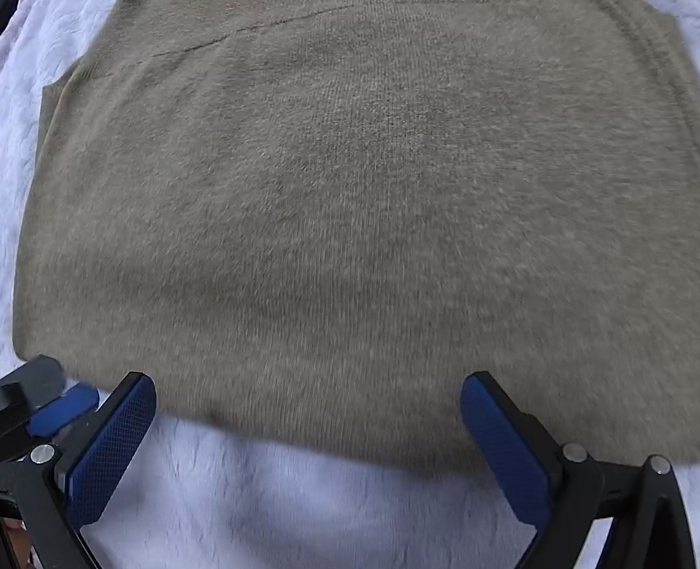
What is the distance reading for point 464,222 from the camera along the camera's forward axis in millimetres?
132

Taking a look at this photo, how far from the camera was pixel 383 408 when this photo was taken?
130 millimetres

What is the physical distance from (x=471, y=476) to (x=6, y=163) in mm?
452

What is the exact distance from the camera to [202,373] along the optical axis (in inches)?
5.90

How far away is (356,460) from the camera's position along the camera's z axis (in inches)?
5.12

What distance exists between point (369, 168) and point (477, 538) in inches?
6.13

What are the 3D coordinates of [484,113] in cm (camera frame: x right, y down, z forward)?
(5.9, -7.1, 13.5)

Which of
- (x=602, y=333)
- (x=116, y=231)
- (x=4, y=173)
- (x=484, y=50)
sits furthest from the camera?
(x=4, y=173)

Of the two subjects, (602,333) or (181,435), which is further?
(181,435)

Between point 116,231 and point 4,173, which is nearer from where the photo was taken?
point 116,231

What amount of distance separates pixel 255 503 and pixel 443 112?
0.631 feet

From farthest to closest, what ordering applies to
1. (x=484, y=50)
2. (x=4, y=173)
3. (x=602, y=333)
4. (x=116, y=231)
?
1. (x=4, y=173)
2. (x=116, y=231)
3. (x=484, y=50)
4. (x=602, y=333)

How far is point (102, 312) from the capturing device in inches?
6.66

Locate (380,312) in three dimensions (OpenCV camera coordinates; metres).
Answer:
(0.012, 0.011, 0.136)

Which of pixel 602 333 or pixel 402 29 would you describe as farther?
pixel 402 29

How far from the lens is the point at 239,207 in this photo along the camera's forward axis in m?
0.153

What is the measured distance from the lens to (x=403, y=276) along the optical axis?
0.136 metres

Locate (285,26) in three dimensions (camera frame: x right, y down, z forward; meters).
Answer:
(-0.031, -0.142, 0.161)

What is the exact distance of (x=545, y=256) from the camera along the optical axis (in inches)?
4.87

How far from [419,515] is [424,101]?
17.1 cm

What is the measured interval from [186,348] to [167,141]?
113mm

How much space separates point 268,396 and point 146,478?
9.9cm

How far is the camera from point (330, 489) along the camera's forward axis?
0.133 meters
